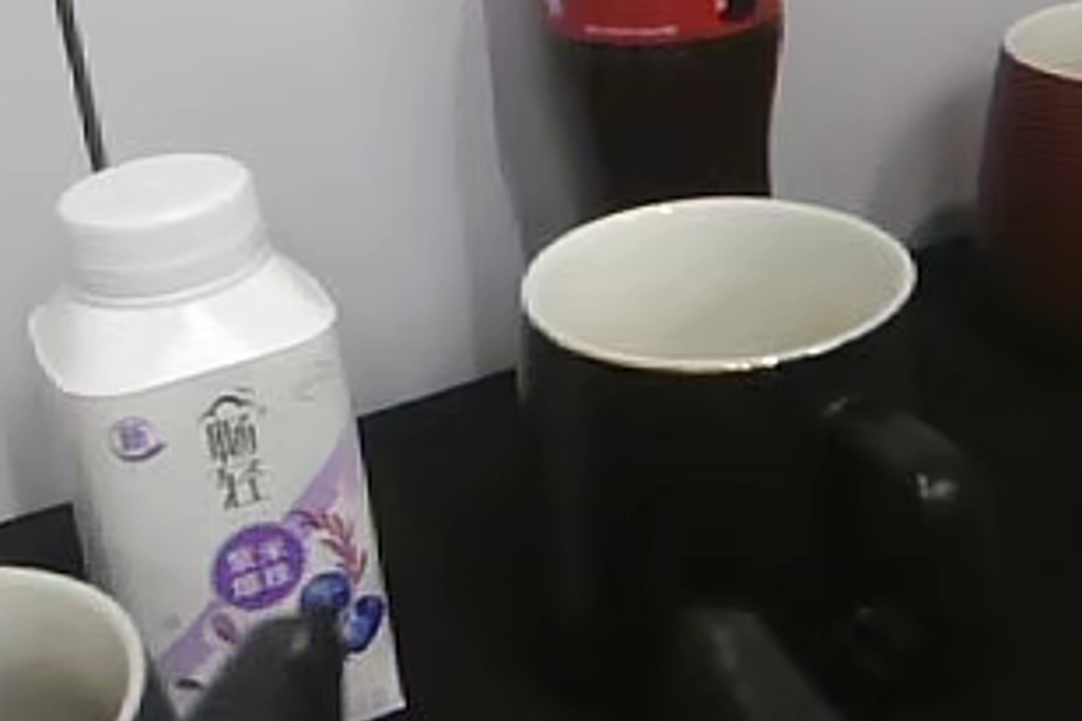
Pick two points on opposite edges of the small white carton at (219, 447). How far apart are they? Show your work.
Actual size ~ 5.5 cm
Edges: (76, 474), (355, 422)
Apparent size = sqrt((355 - 76)**2 + (474 - 422)**2) = 284 px
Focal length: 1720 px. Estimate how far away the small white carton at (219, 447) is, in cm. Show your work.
Distance = focal length * actual size / apparent size = 1720 * 5.5 / 284 = 33.3 cm
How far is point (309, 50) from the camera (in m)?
0.46
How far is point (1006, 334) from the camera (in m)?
0.49
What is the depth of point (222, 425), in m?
0.33
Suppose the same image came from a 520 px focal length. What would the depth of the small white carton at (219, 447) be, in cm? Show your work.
Distance = focal length * actual size / apparent size = 520 * 5.5 / 284 = 10.1 cm
